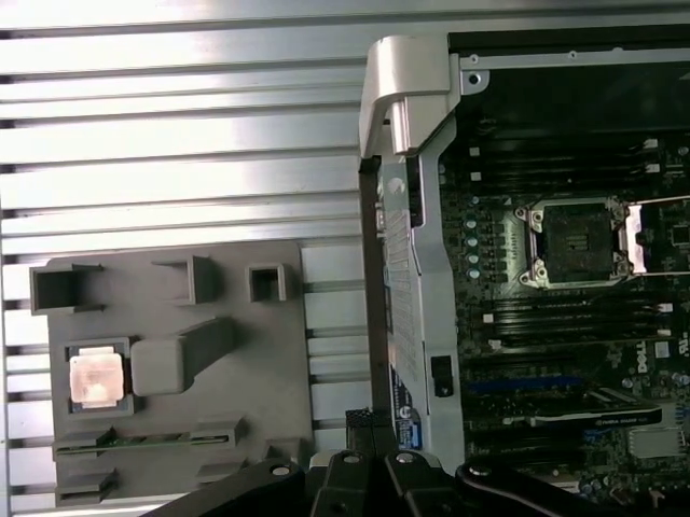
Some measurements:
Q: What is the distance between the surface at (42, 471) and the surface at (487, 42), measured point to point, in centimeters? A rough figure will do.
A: Approximately 47cm.
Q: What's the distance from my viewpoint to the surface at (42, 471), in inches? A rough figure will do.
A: Close to 14in.
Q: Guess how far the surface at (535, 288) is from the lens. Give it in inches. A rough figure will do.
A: Somewhere near 14in.
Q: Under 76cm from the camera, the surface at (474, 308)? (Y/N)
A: Y.
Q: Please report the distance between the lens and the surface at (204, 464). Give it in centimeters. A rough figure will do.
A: Close to 36cm.
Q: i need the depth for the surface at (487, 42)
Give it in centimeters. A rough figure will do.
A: 21cm.
